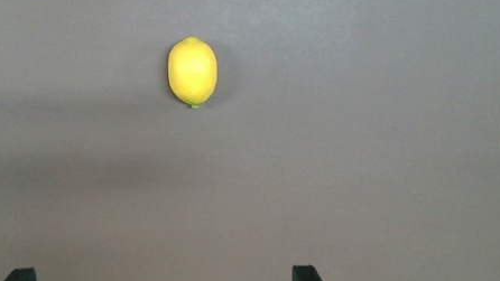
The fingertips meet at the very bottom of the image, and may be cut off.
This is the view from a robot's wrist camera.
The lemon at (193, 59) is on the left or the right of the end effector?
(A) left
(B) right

B

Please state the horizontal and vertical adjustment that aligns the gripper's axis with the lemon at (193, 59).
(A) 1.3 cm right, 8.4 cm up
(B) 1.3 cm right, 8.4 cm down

A

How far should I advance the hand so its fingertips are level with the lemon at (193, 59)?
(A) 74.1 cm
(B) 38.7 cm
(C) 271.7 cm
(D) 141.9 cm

B

